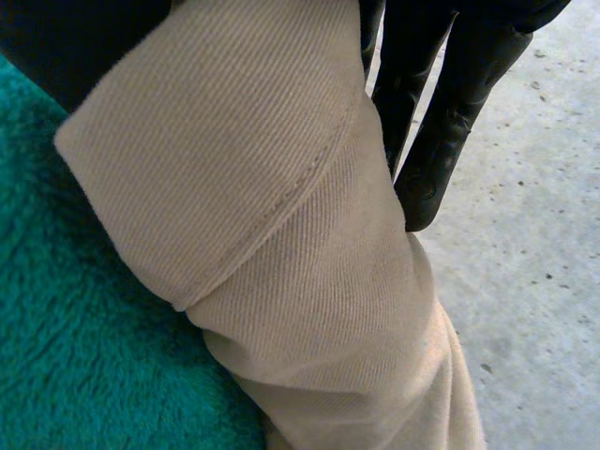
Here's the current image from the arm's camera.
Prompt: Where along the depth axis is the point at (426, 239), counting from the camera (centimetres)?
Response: 52.5 cm

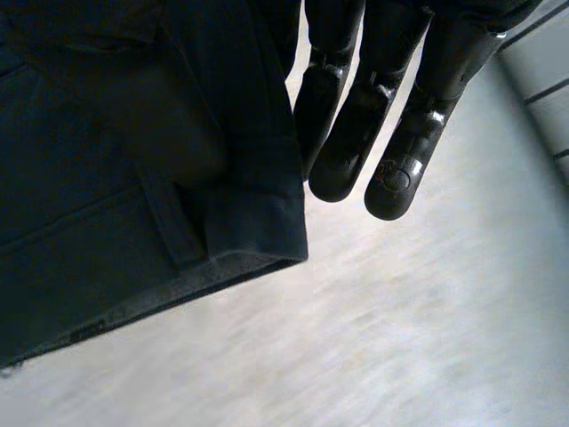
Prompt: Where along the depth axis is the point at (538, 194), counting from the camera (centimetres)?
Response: 111.7 cm

